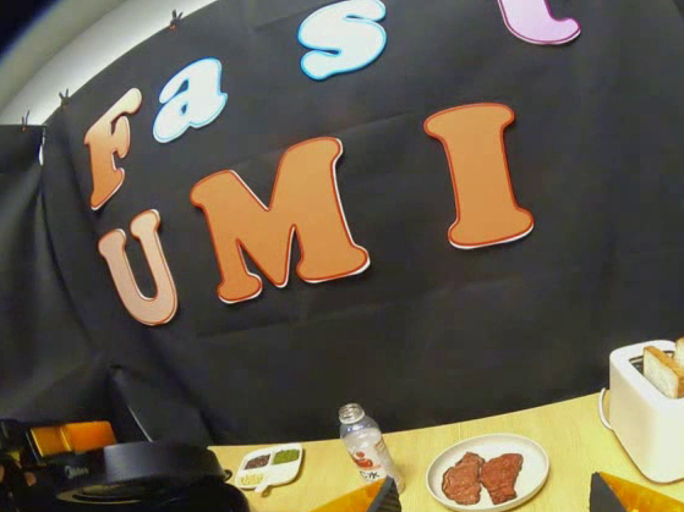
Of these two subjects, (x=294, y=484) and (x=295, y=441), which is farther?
(x=295, y=441)

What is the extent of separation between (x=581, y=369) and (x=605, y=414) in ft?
0.469

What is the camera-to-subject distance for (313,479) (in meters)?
0.631

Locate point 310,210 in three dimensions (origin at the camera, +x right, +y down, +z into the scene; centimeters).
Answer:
(-6.6, -9.9, 76.4)

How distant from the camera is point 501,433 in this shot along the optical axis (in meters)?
0.584

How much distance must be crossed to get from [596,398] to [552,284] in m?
0.266

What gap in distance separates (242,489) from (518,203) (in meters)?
0.832

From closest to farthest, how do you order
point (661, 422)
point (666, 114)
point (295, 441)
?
1. point (661, 422)
2. point (666, 114)
3. point (295, 441)

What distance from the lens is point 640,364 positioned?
1.303ft

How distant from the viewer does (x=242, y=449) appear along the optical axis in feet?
2.801

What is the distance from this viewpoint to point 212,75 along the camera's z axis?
78.1cm

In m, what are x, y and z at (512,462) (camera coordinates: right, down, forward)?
(0.234, 0.354, 0.472)

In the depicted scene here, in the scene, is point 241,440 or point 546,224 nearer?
point 546,224

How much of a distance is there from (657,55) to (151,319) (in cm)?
133.0

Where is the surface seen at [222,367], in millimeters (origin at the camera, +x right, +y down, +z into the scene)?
(-297, 271, 859)

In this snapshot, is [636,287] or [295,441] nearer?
[636,287]

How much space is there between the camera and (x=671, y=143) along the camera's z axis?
1.758ft

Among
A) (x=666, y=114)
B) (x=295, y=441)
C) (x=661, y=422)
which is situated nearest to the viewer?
(x=661, y=422)

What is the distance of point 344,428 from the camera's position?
0.530 m

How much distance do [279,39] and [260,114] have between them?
20.8cm

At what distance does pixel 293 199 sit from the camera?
772 mm

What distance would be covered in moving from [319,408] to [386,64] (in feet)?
2.691

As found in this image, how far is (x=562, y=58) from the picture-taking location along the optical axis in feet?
1.977
